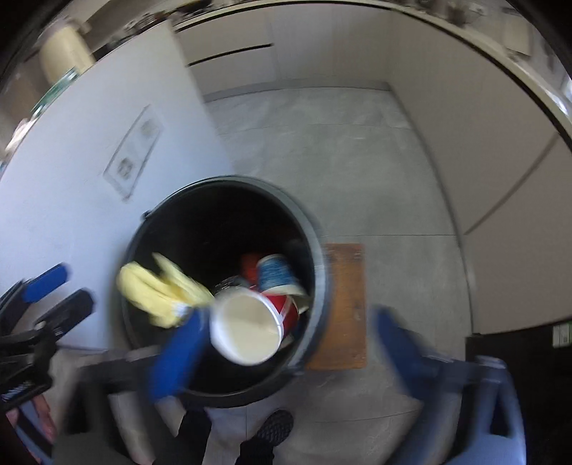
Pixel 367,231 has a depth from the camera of 91 cm.
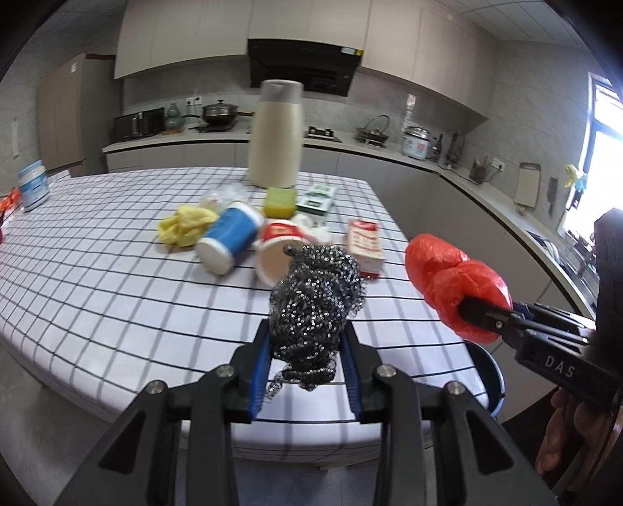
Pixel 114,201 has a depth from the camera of 43 cm.
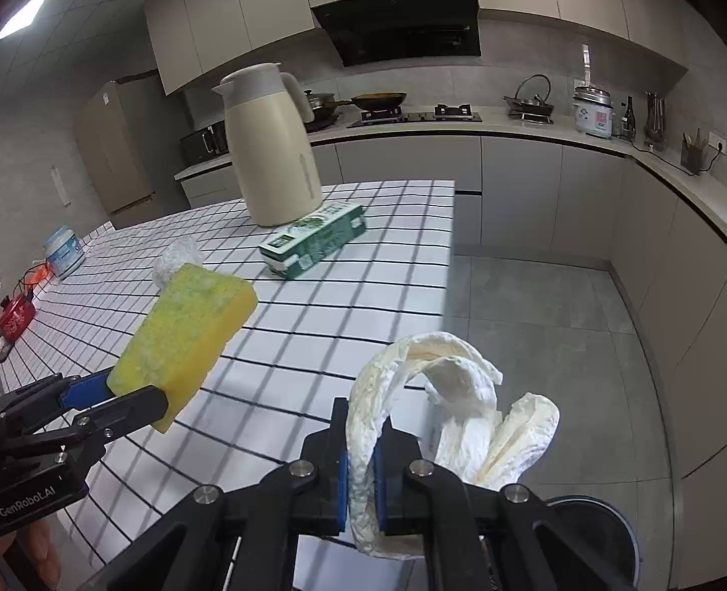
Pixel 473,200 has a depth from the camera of 157 cm.
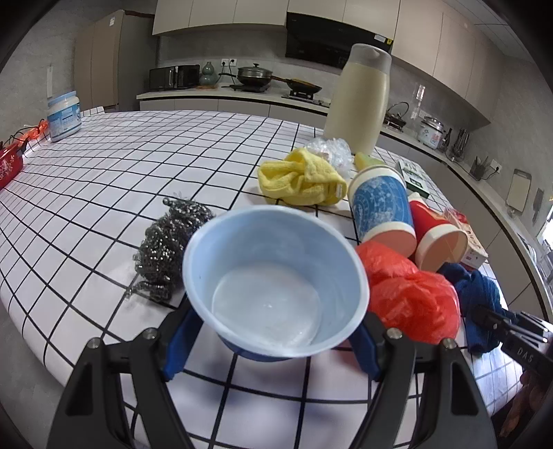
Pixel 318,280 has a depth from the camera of 12 cm.
